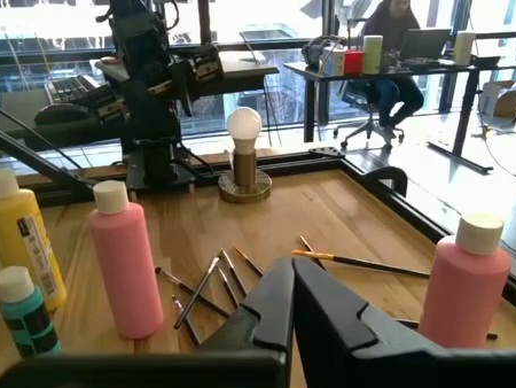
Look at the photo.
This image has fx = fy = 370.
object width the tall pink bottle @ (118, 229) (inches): 2
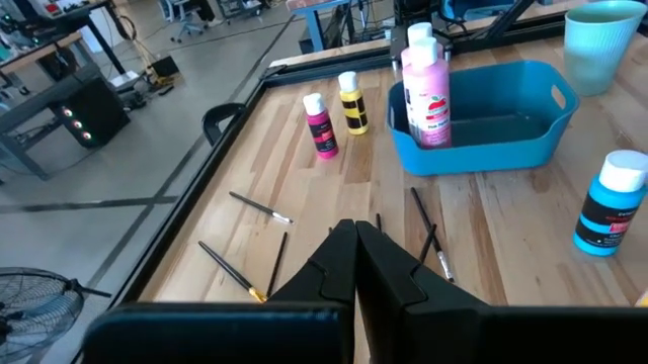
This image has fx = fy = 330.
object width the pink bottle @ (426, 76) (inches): 2
